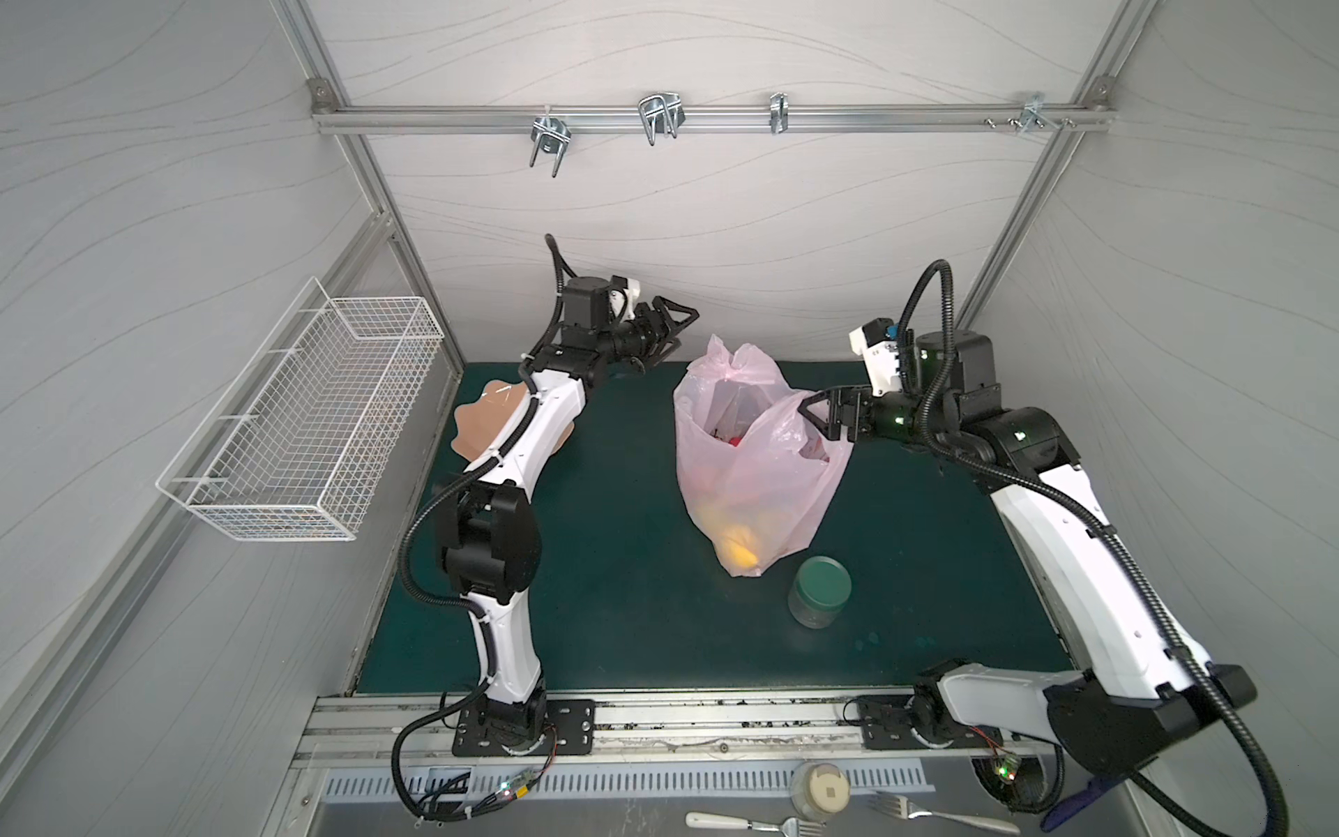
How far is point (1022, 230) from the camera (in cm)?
98.7
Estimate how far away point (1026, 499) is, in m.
0.444
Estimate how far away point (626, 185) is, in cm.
93.8
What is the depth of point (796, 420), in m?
0.692
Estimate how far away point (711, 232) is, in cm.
101.4
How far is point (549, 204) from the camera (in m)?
0.964
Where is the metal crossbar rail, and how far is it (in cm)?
(960, 116), 81.5 cm
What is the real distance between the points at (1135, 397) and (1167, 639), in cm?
50.5
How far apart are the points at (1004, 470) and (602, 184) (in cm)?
79.3
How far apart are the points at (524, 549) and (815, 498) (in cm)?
42.1
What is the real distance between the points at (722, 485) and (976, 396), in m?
0.405
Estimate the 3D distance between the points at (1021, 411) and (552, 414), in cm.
48.5
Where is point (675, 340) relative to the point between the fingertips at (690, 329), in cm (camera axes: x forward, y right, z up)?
2.5, -2.5, -1.5
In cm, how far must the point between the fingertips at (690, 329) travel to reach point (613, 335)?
15.3
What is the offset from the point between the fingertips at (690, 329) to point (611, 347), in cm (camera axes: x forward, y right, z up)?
-10.4, -11.4, -4.3
